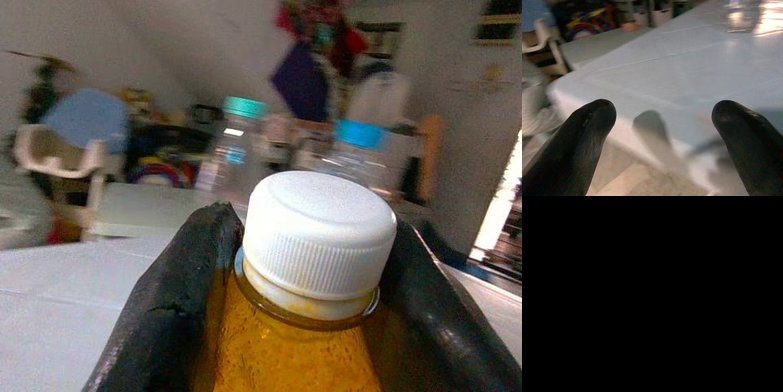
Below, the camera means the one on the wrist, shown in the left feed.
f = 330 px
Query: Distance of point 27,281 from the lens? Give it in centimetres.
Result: about 30.3 centimetres
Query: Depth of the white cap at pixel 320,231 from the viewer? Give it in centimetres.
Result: about 5.8 centimetres
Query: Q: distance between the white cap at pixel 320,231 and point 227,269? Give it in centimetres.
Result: about 2.3 centimetres
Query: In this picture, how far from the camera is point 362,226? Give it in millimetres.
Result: about 60 millimetres
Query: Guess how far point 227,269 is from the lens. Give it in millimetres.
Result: about 70 millimetres
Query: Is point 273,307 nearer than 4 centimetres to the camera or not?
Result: no
